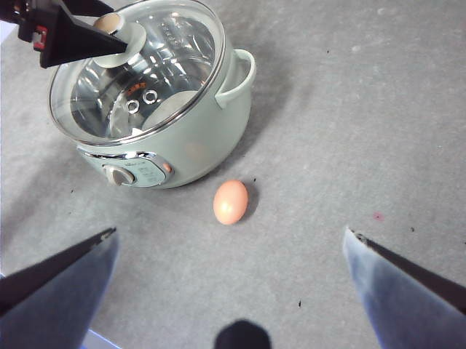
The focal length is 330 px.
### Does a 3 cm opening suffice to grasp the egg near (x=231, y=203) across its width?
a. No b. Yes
a

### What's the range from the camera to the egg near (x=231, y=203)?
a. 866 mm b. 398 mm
b

